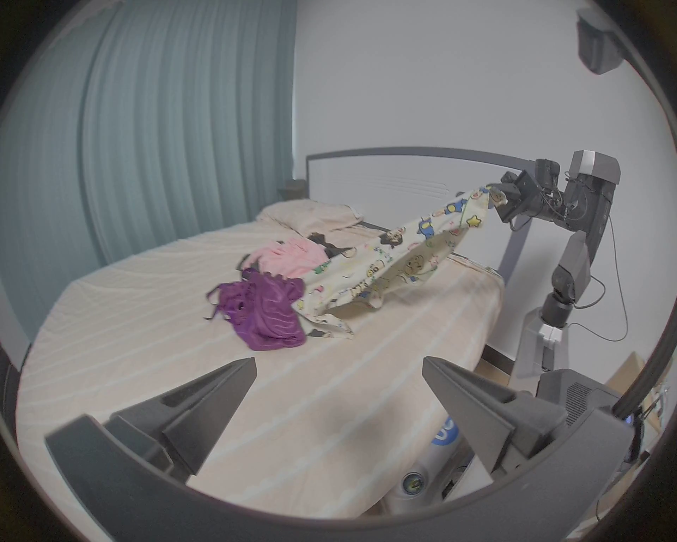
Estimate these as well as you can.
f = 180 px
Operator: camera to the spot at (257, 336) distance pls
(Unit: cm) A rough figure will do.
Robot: Looks like 35 cm.
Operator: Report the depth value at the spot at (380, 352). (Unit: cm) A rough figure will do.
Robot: About 35 cm.
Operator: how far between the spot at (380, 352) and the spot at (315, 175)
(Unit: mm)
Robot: 1331 mm or so.
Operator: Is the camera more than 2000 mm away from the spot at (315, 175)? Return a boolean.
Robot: False
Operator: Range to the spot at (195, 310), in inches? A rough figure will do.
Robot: 17 in or so.
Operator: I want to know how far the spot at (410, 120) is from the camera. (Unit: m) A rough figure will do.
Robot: It's 0.67 m away.
